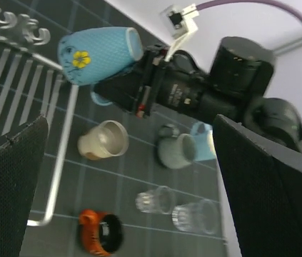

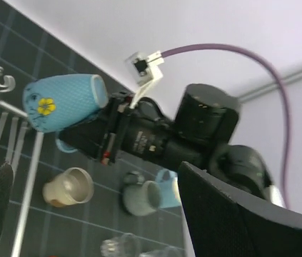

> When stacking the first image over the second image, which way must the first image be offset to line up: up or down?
down
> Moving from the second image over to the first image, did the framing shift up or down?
down
